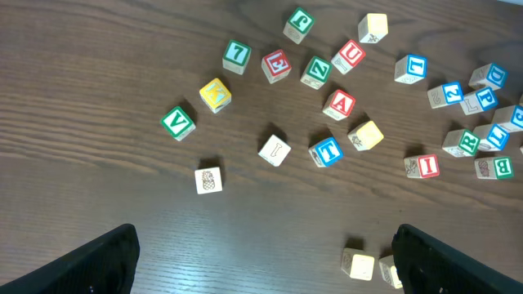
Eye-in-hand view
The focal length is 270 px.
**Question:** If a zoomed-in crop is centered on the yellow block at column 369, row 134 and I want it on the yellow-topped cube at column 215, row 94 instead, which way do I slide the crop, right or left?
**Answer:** Left.

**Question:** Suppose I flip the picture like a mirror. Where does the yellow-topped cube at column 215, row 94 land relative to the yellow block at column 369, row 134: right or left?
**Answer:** Right.

